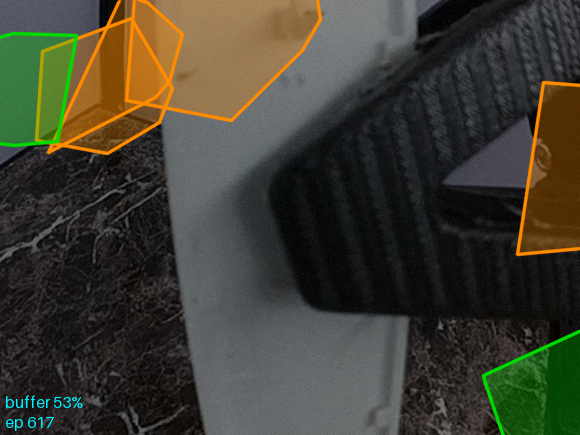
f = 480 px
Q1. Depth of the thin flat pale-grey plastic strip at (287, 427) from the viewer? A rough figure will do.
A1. 61 millimetres

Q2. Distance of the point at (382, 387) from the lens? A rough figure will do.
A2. 63 millimetres

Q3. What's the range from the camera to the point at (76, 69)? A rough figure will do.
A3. 680 millimetres

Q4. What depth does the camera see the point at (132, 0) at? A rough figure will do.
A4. 683 millimetres

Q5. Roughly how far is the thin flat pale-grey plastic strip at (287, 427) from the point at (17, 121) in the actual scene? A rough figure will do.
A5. 684 millimetres

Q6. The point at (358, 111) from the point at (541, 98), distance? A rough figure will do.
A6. 18 millimetres

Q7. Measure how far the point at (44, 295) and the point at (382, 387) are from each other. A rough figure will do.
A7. 445 millimetres

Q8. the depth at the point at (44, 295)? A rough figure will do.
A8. 426 millimetres

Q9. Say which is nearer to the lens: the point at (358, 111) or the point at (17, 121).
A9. the point at (358, 111)

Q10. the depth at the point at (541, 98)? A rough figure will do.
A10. 41 millimetres

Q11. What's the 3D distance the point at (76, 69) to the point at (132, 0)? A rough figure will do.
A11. 139 millimetres

